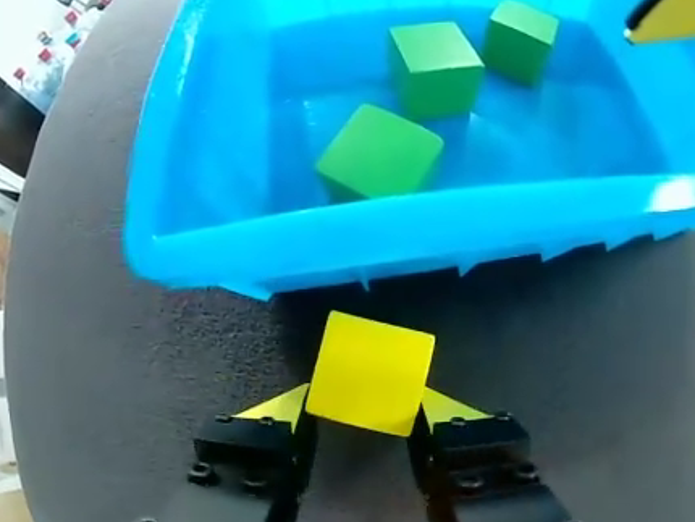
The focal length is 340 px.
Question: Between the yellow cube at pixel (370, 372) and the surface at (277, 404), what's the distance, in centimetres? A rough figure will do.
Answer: 3

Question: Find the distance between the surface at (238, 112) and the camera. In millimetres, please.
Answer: 106

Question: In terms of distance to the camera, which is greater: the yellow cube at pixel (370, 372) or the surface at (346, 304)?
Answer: surface at (346, 304)

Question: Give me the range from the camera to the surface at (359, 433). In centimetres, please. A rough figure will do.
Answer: 11

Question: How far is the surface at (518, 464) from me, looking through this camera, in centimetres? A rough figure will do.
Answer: 6

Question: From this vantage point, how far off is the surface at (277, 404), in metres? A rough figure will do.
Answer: 0.09

